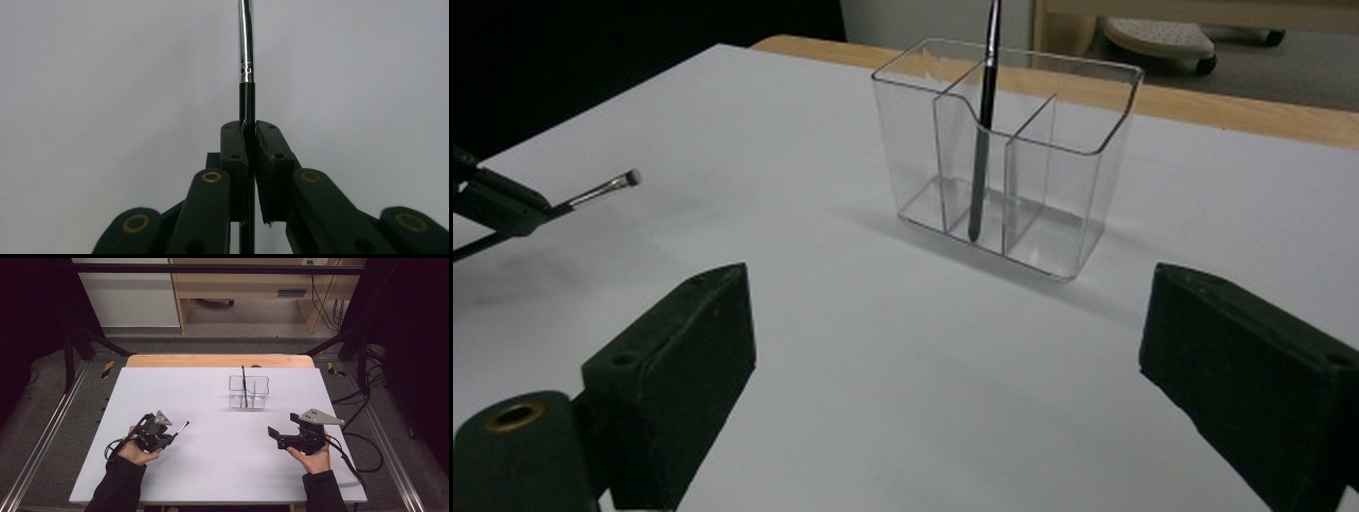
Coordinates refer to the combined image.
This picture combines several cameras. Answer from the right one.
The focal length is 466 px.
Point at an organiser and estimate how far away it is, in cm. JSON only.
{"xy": [1009, 161], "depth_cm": 23.0}
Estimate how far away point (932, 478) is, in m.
0.196
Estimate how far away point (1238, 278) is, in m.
0.249
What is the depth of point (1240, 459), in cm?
7.7
